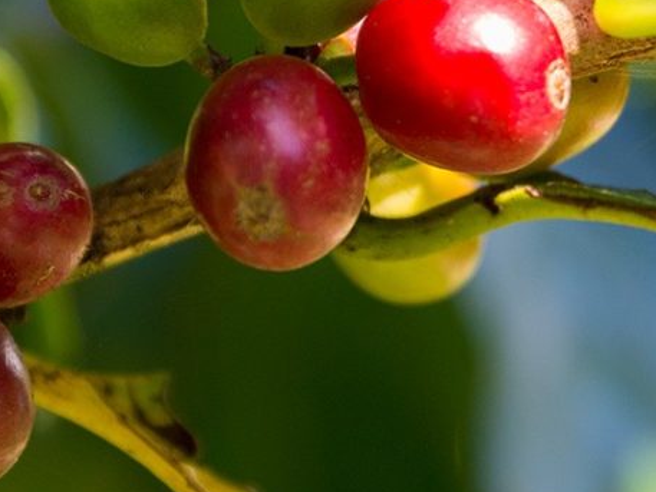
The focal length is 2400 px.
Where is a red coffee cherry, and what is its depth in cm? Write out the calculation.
Pixel: (464, 76)
Edges: (359, 32), (563, 115)
Apparent size = √((563 - 359)² + (115 - 32)²) = 220 px
Real size ≈ 1.3 cm
Distance = focal length · real size / apparent size = 2400 · 1.3 / 220 = 14.2 cm
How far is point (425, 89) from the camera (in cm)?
14.3
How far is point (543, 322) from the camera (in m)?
0.269
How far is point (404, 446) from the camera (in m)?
0.255
